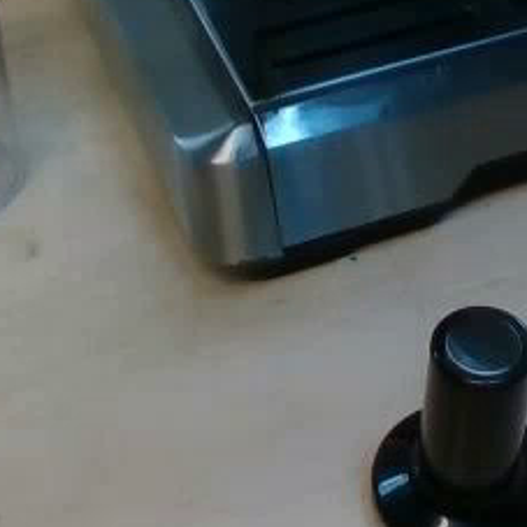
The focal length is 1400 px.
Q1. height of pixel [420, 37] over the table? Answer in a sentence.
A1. Pixel [420, 37] is 57 mm above the table.

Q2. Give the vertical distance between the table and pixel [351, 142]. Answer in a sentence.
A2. Relative to the table, the height of pixel [351, 142] is 48 mm.

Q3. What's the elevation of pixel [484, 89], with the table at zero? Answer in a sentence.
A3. Measured up from the table, pixel [484, 89] is at 51 mm.

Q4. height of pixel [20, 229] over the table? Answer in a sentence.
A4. Measured up from the table, pixel [20, 229] is at 0 mm.

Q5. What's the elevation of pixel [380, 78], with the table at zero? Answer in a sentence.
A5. Relative to the table, the height of pixel [380, 78] is 56 mm.

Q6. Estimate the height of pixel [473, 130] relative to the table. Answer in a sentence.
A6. Measured up from the table, pixel [473, 130] is at 39 mm.

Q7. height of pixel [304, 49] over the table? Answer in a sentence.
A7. Pixel [304, 49] is 56 mm above the table.

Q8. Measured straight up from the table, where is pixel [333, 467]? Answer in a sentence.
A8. Pixel [333, 467] is 0 mm above the table.

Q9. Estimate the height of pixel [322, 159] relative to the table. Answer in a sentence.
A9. Pixel [322, 159] is 45 mm above the table.

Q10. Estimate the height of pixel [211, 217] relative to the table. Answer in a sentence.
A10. Measured up from the table, pixel [211, 217] is at 30 mm.

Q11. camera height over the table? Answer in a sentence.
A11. The lens's height over the table is 327 mm.

